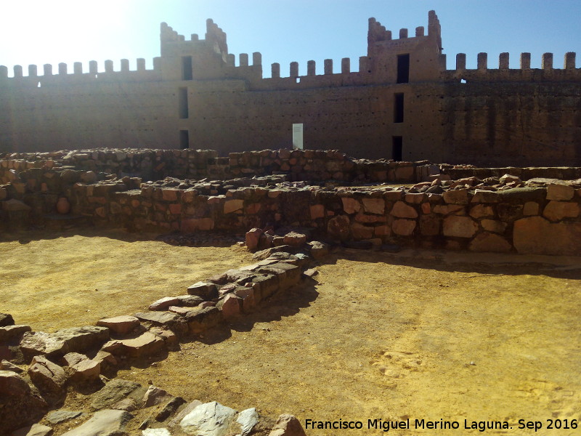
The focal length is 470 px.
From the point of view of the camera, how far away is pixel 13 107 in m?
25.5

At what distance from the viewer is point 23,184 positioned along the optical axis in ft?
31.3

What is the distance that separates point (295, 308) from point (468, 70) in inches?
703

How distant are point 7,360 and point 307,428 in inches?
83.1

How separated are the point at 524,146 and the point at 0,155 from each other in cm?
1947

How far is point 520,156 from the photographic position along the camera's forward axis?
62.8 ft

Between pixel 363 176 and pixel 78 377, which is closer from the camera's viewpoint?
pixel 78 377

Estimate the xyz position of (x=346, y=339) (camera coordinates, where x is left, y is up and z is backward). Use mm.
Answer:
(-465, -1006, -3852)

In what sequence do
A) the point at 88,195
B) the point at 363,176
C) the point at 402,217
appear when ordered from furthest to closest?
the point at 363,176 > the point at 88,195 > the point at 402,217

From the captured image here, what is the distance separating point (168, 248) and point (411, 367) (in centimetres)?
476

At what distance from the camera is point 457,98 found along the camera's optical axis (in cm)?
1919

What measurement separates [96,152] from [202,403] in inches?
438

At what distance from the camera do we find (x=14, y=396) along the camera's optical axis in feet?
8.74

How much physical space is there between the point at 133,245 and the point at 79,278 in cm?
185

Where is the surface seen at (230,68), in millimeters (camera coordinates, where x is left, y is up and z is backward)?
(2890, 7199, -22469)

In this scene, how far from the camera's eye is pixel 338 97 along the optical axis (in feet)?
67.1

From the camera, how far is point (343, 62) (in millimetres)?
20453

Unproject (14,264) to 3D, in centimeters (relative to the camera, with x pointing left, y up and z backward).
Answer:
(377, -63, -636)

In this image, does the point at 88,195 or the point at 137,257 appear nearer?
the point at 137,257

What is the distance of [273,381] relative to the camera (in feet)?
10.5

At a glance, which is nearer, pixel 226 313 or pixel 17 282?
pixel 226 313

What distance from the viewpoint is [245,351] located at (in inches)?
145

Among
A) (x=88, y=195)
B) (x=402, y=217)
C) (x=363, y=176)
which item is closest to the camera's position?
(x=402, y=217)
